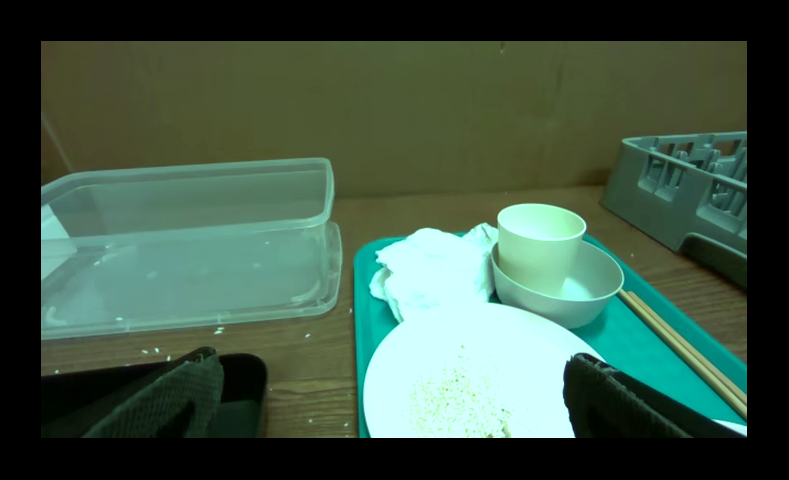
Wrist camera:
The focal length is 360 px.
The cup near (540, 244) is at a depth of 12.1 in.
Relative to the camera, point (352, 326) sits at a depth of 13.7 in.
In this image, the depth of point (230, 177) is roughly 18.0 in.
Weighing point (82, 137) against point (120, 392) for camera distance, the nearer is point (120, 392).
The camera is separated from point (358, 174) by 24.0 in.
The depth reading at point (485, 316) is 13.0 in.
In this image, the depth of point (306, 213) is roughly 19.5 in.
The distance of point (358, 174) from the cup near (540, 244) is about 14.7 in.
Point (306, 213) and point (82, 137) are 15.2 in apart.
